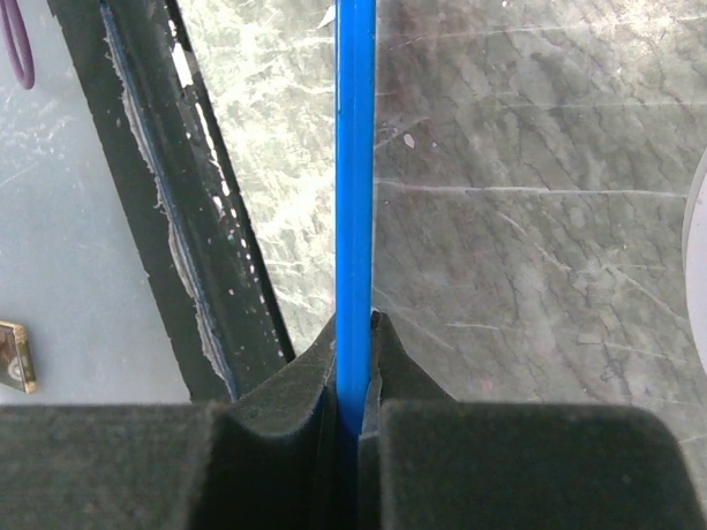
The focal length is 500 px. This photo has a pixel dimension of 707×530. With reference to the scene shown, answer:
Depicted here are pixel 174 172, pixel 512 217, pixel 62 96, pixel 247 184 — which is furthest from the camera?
pixel 62 96

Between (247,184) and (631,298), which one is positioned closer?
(631,298)

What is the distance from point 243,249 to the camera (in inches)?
14.23

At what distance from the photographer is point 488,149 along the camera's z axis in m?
0.25

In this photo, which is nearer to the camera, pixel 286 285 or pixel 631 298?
pixel 631 298

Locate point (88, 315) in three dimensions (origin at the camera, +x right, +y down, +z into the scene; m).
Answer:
(-0.249, 0.047, 0.485)

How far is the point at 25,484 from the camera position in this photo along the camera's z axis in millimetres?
32

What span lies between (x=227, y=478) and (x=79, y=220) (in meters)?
0.49

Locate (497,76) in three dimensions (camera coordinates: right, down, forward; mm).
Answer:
(72, -94, 244)

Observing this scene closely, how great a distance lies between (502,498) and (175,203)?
39.1 centimetres

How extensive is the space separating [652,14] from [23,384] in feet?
2.13

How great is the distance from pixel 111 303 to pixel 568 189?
39.8cm

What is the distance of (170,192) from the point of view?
0.39 metres

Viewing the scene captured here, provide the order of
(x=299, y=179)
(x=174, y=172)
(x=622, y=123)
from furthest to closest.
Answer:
(x=174, y=172) > (x=299, y=179) > (x=622, y=123)

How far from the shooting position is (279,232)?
0.34 metres

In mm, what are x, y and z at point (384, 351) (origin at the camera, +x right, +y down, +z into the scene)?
(7, 18, 106)

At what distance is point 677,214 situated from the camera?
0.21m

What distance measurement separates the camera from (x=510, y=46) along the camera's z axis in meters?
0.24

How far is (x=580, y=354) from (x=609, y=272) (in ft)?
0.15

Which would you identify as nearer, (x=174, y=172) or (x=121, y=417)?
(x=121, y=417)

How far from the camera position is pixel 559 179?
9.34 inches

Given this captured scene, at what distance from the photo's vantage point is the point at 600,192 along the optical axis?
22.8 centimetres

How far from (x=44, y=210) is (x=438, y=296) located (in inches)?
16.04
